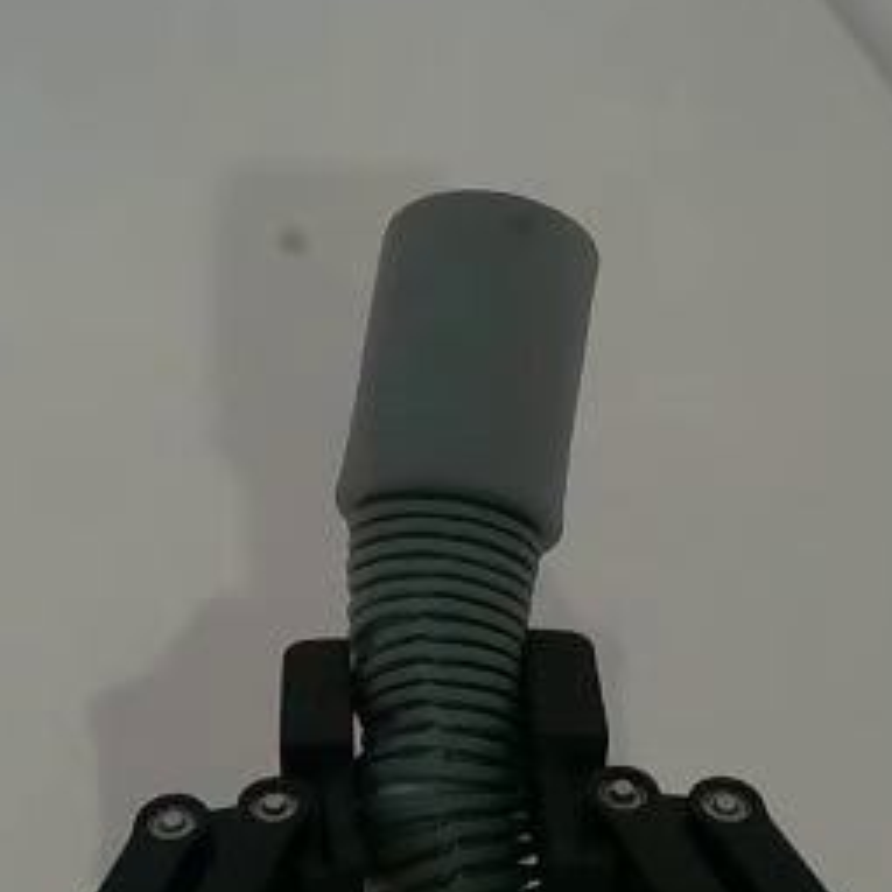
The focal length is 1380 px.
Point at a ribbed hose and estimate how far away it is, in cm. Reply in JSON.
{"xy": [442, 568], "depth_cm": 16.5}
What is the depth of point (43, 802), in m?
0.239
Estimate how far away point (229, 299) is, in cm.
28.8
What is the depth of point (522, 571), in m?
0.168
